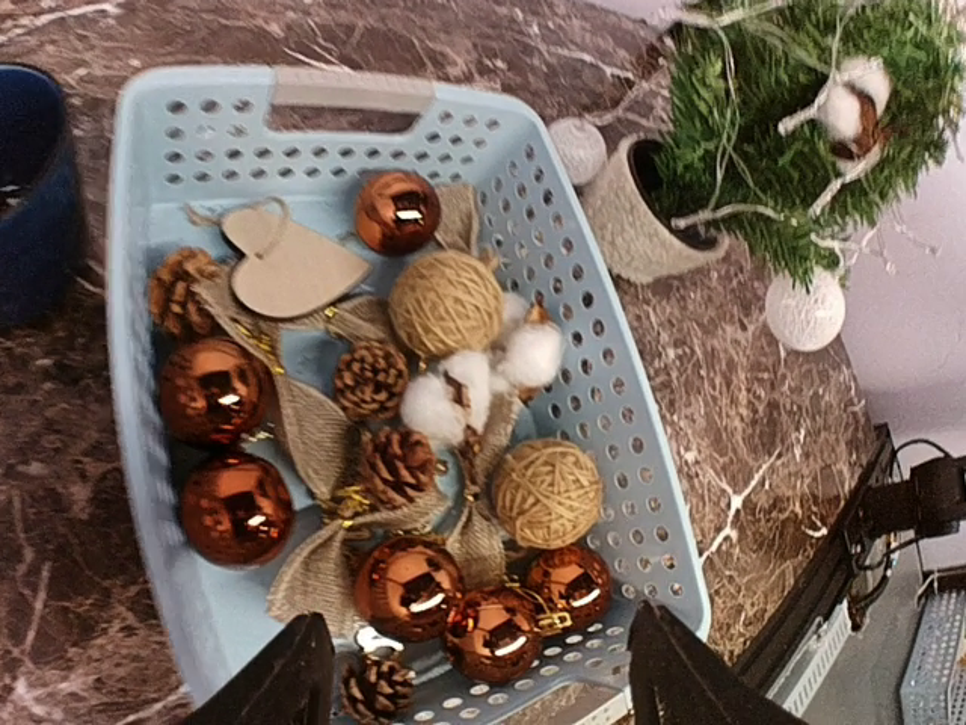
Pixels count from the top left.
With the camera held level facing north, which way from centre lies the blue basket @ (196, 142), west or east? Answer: west
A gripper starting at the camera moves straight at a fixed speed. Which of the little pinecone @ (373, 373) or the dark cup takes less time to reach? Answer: the dark cup
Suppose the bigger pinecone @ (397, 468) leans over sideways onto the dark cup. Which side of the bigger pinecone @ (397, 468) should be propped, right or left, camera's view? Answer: left
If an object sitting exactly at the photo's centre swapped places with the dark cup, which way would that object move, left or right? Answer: left
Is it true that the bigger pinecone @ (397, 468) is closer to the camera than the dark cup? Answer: no
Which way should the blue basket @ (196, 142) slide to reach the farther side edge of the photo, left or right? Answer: right
